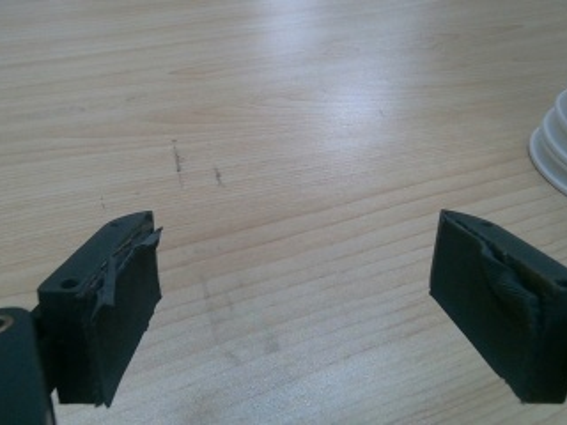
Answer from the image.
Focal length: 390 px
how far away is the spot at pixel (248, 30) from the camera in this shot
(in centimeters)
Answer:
about 33.8 centimeters
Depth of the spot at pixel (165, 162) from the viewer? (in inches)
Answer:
about 8.7 inches
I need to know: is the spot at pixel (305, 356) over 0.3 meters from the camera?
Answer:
no
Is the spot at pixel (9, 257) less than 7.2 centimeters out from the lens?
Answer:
no
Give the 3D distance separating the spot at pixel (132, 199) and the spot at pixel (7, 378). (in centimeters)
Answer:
about 16.2 centimeters
